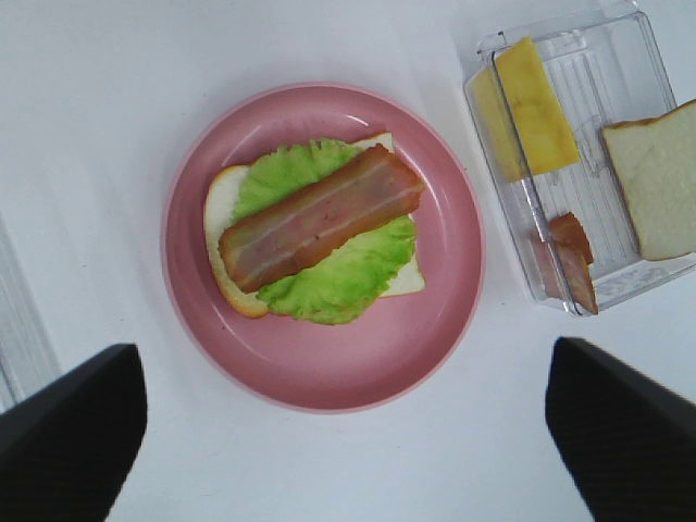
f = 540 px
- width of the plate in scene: 0.20 m
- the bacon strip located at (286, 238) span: 0.13 m
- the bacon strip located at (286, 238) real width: 0.04 m
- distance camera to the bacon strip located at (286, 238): 0.32 m
